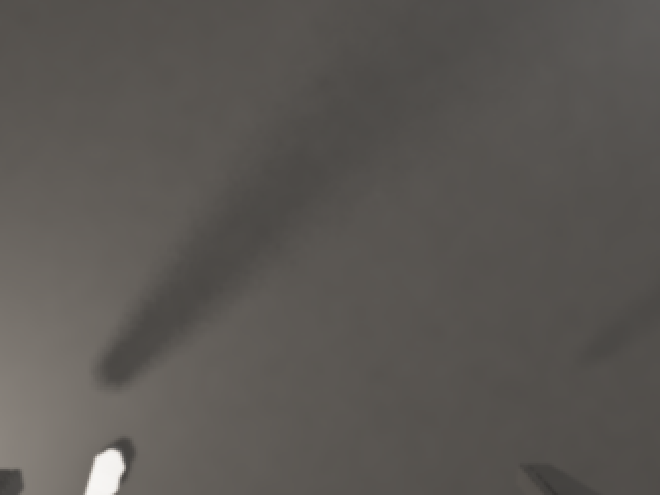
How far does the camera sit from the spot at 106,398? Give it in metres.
Roughly 0.106 m
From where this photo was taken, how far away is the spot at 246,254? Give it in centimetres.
Roughly 10.5 cm
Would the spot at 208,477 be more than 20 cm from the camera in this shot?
Nope
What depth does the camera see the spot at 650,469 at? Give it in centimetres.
Roughly 12.8 cm
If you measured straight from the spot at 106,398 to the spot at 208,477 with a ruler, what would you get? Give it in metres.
Roughly 0.027 m
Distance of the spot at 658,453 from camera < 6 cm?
Nope
